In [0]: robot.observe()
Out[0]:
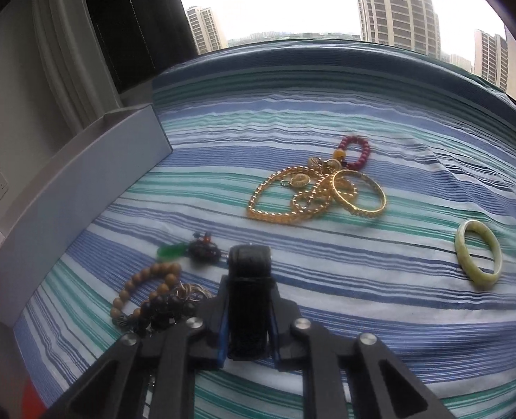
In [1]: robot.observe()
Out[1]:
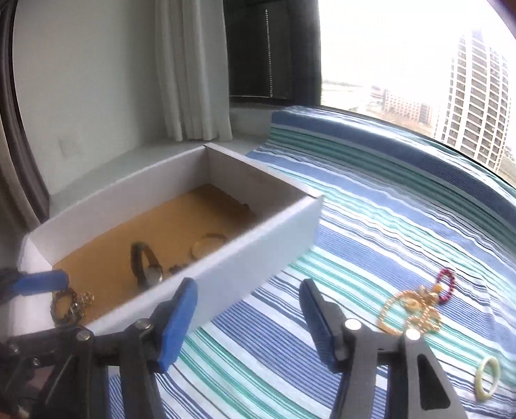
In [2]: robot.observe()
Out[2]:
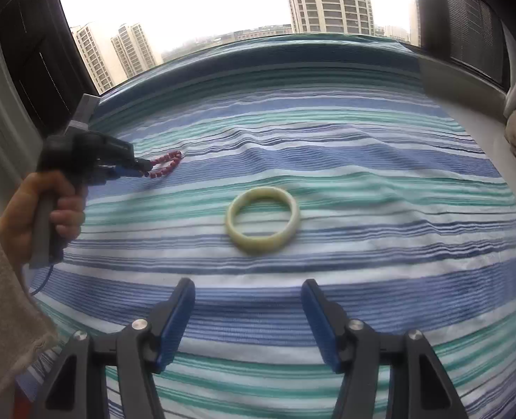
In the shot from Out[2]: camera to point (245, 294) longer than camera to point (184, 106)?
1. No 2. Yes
1.

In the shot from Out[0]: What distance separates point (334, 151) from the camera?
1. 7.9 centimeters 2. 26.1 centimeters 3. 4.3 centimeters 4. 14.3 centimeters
2.

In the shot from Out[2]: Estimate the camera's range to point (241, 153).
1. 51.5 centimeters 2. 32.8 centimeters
2.

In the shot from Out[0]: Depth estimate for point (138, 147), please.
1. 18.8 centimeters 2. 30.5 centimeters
2.

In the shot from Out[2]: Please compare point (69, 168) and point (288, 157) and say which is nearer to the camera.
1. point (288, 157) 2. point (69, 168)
2.

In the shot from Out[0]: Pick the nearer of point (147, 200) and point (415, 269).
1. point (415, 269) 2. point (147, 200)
1.

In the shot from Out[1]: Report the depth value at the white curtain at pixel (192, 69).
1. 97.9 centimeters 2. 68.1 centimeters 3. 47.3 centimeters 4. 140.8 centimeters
2.

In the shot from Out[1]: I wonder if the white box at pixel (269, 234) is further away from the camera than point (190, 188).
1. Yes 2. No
2.

